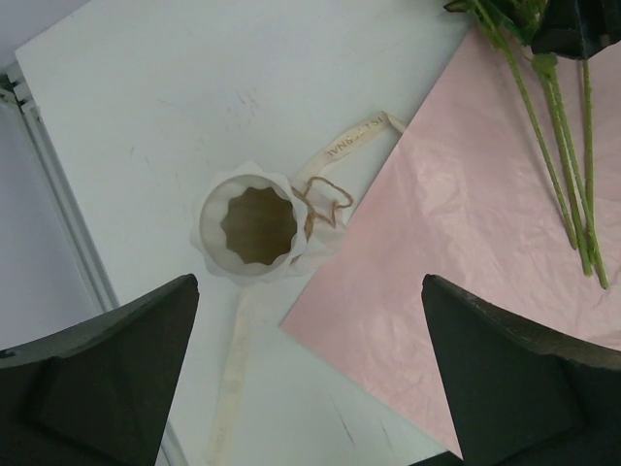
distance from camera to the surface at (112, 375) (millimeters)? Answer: Roughly 87 mm.
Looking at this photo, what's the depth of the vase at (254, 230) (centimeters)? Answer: Maybe 24.6 cm.
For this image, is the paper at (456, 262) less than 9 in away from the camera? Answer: no
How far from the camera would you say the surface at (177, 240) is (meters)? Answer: The surface at (177, 240) sits about 0.480 m away.
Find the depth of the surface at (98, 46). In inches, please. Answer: It's about 19.6 in away.
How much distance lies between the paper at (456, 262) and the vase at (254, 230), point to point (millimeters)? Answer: Approximately 265 mm.
